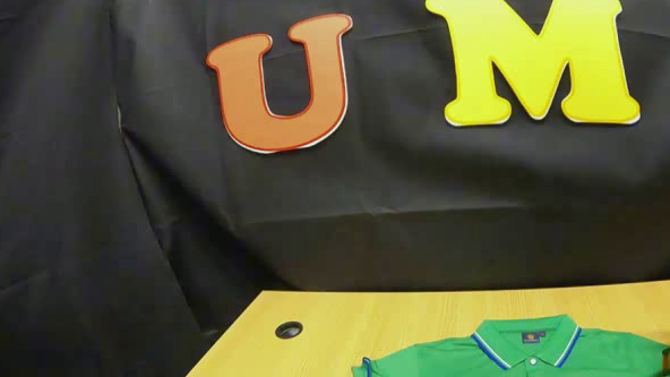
From where this photo was taken, how far away is the spot at pixel x=463, y=322?
=> approx. 0.526 m
how far apart the spot at pixel x=104, y=113 and the spot at pixel x=111, y=93
=> approx. 0.057 m
Quick one: depth of the spot at pixel x=449, y=147?
=> approx. 0.570 m
